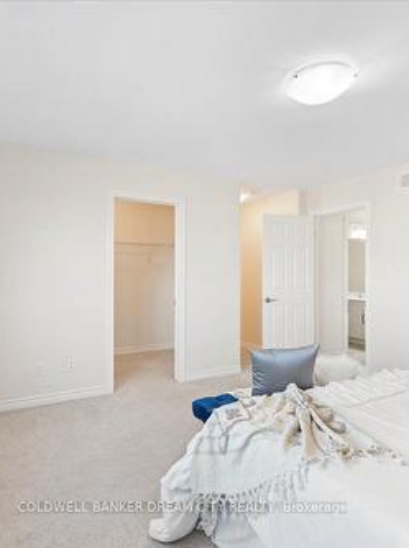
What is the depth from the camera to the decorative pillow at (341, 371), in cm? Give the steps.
Edges: (314, 369), (363, 369)
Physical size across the view ≈ 38.7 cm
Size in the image = 363 - 314 = 49 px
Focal length ≈ 350 px
Depth = focal length · physical size / size in the image = 350 · 38.7 / 49 = 276.4 cm
